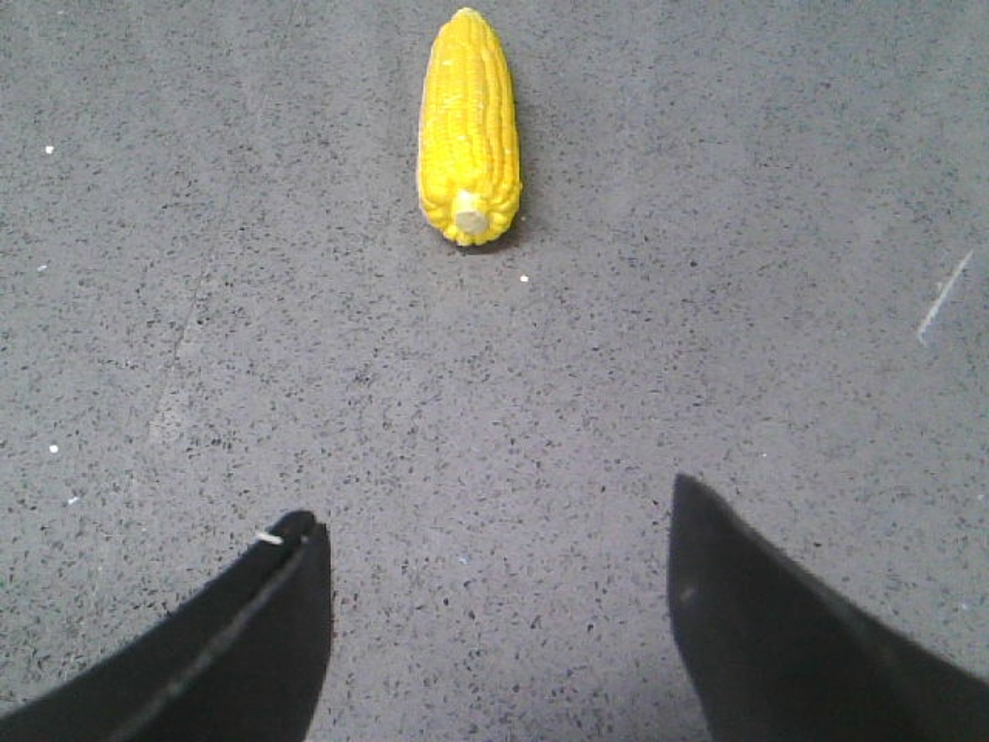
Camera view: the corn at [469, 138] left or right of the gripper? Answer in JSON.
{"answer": "left"}

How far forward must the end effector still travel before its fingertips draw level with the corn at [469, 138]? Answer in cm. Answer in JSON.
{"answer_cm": 26.8}

